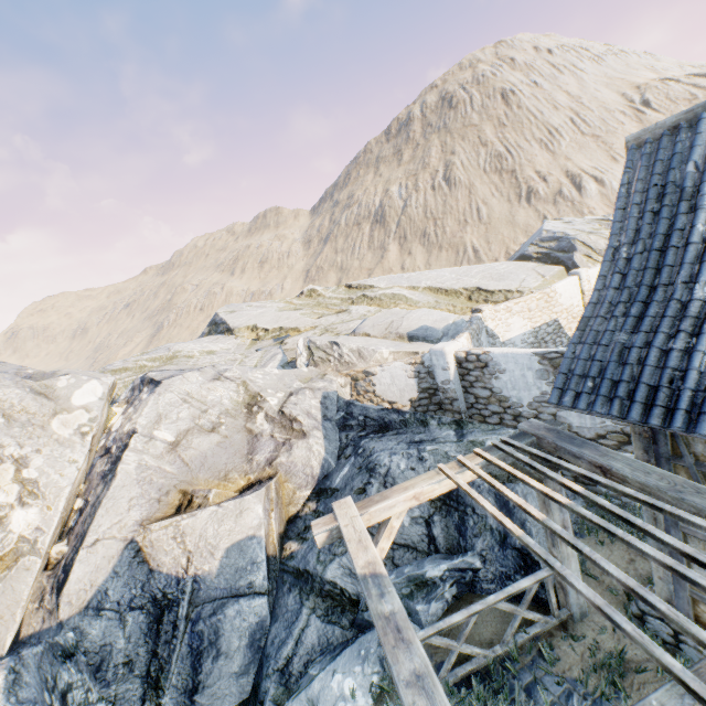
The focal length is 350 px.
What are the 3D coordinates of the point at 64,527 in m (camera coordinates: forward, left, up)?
(7.34, 6.00, -3.64)

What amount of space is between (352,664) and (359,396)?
7.29m

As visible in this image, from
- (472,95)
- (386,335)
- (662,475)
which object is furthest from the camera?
(472,95)

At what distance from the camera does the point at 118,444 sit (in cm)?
838

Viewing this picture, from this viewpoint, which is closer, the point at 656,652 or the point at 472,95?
the point at 656,652

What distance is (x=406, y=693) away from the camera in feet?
7.20

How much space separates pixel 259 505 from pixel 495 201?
5870 cm

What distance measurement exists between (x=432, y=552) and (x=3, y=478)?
26.7ft

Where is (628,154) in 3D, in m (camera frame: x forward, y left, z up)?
(4.91, -3.83, 2.75)

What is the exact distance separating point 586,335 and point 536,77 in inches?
3410

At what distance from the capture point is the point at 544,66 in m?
68.1

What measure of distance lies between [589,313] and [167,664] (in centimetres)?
839

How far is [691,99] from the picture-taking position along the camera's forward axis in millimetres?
51375

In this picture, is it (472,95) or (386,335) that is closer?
(386,335)

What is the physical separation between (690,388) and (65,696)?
8.22 metres

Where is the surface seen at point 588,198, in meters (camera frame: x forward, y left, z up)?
(46.06, -30.73, 20.22)

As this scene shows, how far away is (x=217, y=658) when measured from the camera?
588 cm

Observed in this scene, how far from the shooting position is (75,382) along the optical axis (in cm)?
823

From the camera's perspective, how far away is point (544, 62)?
6938 cm

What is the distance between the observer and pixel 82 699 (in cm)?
471

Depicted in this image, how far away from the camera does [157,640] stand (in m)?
6.05

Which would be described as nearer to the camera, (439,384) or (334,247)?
(439,384)

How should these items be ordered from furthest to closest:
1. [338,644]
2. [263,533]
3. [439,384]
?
[439,384] → [263,533] → [338,644]
